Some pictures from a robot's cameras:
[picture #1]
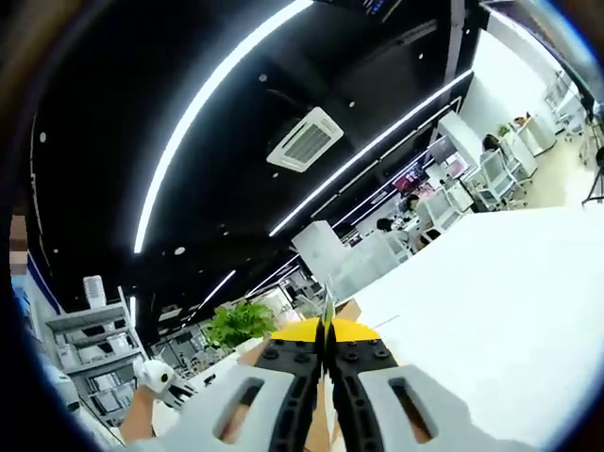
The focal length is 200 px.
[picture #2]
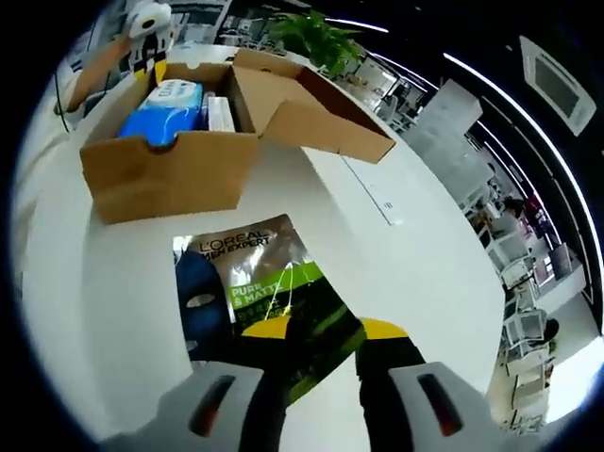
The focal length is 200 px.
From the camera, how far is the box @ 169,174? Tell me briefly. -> Roughly 0.12 metres.
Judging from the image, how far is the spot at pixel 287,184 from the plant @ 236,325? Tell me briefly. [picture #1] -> Around 2.93 metres, point to point.
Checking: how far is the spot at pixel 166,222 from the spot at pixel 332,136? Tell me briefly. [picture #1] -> About 2.77 metres apart.
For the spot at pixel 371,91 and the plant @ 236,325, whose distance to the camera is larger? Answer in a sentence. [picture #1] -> It would be the spot at pixel 371,91.
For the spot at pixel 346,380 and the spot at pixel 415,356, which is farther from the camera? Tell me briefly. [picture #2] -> Probably the spot at pixel 346,380.
